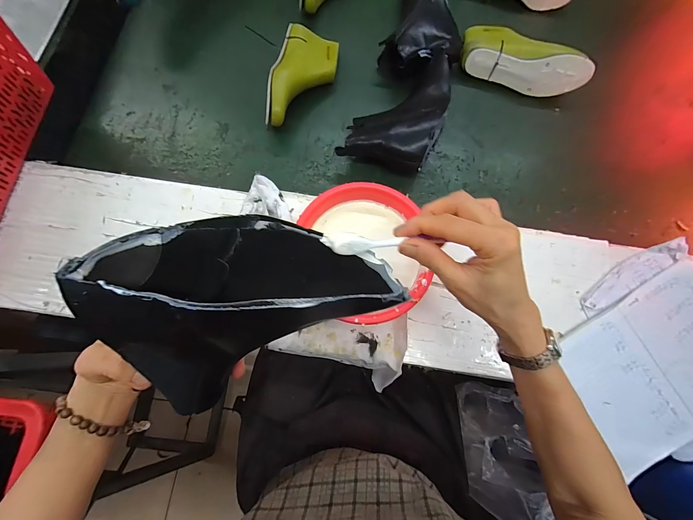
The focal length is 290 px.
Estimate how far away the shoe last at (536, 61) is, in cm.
57.7
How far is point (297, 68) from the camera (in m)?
0.51
